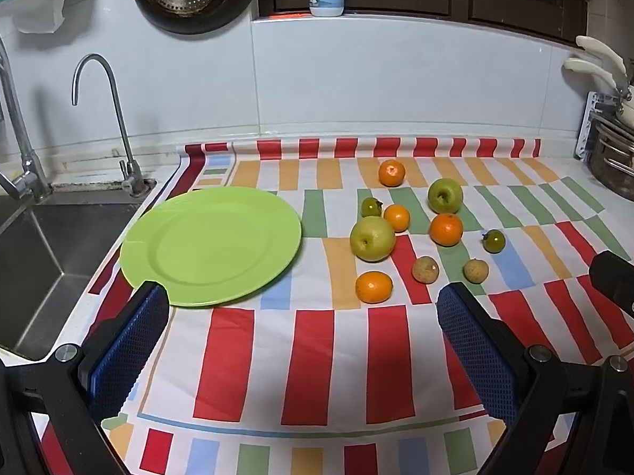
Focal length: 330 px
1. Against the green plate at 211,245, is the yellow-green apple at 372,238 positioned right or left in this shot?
Right
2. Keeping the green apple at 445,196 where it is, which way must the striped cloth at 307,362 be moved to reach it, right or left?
Right
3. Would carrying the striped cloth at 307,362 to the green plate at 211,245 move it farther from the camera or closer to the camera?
Farther
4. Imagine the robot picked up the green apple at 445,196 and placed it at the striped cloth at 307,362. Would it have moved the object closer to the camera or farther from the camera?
Closer
